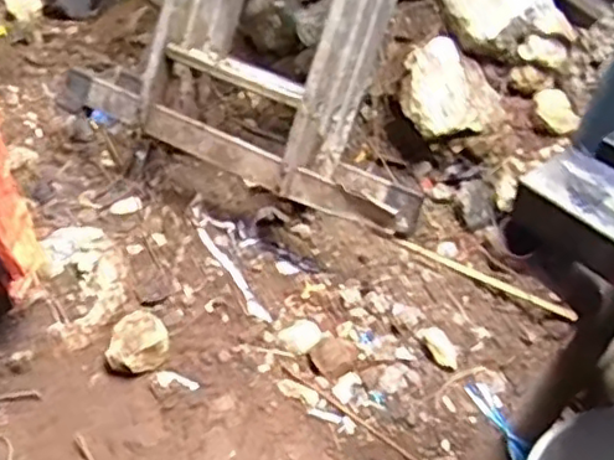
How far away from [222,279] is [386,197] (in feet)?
1.147

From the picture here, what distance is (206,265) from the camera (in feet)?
4.568

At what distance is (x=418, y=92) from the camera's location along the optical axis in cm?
148.0

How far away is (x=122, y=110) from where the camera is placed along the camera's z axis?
1471 millimetres

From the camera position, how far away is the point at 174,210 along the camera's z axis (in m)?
1.496

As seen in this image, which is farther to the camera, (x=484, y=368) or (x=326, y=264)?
(x=326, y=264)

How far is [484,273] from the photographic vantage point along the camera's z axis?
53.88 inches

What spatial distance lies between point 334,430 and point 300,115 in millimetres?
539

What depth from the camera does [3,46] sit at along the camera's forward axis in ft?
6.408

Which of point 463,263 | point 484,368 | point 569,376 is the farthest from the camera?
point 463,263

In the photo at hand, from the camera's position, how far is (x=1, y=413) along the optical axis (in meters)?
1.140

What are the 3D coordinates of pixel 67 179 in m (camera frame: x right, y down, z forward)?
(-0.500, -0.106, 1.555)

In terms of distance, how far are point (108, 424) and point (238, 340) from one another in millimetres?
248

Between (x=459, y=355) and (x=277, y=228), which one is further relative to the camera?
(x=277, y=228)

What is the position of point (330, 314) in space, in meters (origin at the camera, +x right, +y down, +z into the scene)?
(0.042, 0.149, 1.303)

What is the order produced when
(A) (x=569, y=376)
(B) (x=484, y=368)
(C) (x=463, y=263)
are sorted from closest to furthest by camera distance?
(A) (x=569, y=376)
(B) (x=484, y=368)
(C) (x=463, y=263)

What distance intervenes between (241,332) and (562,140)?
2.433 ft

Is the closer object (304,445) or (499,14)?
(304,445)

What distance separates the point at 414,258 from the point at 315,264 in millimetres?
191

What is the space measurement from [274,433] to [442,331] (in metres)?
0.353

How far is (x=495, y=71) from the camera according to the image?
61.42 inches

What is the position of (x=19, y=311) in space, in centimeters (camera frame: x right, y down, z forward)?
(-48.1, 13.7, 124.6)

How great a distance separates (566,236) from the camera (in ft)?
2.084
